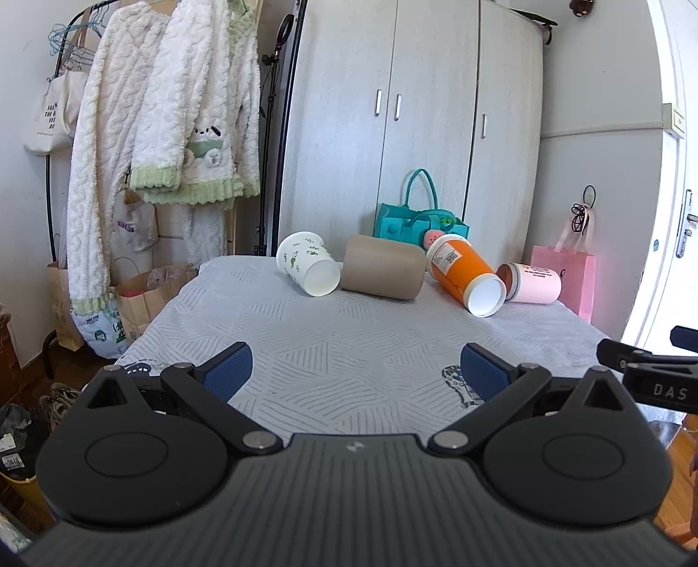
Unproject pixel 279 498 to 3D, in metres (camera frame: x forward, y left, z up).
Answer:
(0.041, 0.012, -0.036)

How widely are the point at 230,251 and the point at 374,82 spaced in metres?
0.816

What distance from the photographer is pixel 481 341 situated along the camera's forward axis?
0.333m

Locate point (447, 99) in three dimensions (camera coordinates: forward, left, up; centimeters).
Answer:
(103.8, -34.4, 62.2)

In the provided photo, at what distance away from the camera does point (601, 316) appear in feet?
2.629

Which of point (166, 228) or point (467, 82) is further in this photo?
point (166, 228)

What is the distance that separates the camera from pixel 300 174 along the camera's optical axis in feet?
3.436

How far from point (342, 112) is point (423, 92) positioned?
30.5 cm

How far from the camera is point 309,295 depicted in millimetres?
403

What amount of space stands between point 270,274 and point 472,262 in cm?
28.1

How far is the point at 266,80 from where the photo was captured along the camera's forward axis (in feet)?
3.882

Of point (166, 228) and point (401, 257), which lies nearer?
point (401, 257)

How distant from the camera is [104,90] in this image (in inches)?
22.56

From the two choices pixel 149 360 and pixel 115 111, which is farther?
pixel 115 111

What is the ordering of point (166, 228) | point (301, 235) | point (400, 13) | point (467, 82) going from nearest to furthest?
1. point (301, 235)
2. point (400, 13)
3. point (467, 82)
4. point (166, 228)

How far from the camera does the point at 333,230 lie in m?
1.120

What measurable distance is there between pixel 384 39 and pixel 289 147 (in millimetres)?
521

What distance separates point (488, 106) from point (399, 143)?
0.411m

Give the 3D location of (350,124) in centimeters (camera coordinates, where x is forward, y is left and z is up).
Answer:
(102.1, 1.0, 48.8)

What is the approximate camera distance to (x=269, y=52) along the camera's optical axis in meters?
1.123

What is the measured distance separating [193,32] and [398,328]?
29.30 inches

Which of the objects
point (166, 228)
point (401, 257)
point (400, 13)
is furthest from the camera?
point (166, 228)

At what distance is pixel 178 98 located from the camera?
0.546m
